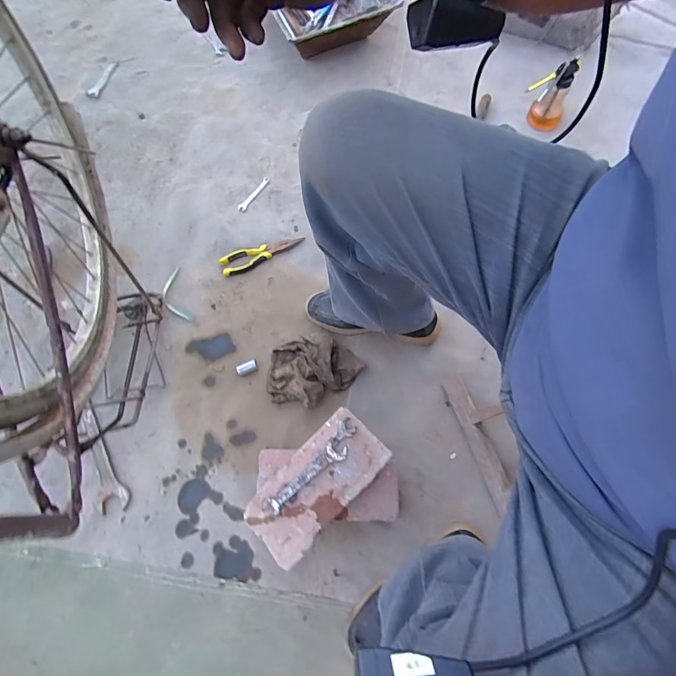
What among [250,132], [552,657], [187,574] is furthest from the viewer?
[250,132]

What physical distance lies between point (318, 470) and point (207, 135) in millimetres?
880

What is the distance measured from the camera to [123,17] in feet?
3.80

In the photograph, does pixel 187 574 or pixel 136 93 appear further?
pixel 136 93

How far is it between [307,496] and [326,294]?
0.39 meters

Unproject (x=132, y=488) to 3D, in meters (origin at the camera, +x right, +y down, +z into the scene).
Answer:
(-0.367, 0.269, 0.709)

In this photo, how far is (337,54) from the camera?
3.581ft

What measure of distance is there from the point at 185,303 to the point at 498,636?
29.86 inches

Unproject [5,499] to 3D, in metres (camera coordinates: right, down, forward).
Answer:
(-0.583, 0.283, 0.695)

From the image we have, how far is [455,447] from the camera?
2.423ft

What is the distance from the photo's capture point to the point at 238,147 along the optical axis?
0.99 metres

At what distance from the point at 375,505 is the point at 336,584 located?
6.00 inches

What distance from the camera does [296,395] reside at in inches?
29.34

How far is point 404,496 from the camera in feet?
2.32

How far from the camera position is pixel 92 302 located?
2.249 ft

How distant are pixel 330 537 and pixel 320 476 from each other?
0.15 meters

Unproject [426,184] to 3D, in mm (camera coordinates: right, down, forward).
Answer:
(80, -140, 361)

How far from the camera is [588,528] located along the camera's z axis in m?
0.30

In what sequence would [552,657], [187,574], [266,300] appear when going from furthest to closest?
[266,300] → [187,574] → [552,657]

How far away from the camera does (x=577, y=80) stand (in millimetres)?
923

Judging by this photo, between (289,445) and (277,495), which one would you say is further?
(289,445)

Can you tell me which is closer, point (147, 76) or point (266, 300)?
point (266, 300)

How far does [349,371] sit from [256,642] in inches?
18.38
